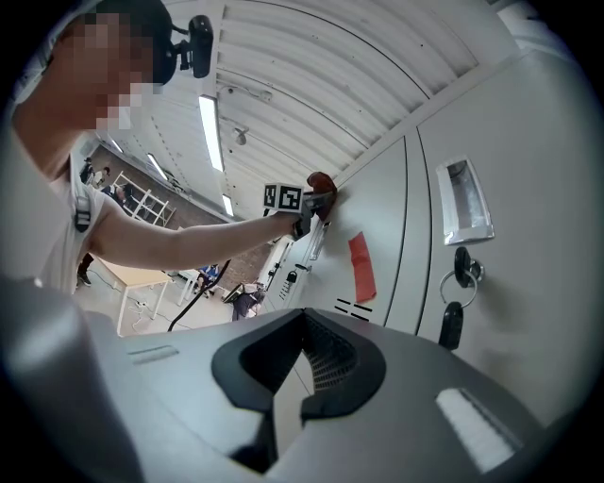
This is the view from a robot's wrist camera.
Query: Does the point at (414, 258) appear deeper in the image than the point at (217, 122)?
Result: No.
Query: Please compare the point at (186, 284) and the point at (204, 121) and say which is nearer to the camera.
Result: point at (204, 121)
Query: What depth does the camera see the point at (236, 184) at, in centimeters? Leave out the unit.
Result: 296.8
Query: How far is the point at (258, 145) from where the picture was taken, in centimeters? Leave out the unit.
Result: 172.0
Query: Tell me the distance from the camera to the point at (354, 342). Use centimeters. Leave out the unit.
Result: 6.0
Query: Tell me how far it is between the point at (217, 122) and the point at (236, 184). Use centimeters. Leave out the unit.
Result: 197.2
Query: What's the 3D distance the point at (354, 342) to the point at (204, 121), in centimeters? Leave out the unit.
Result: 199.2
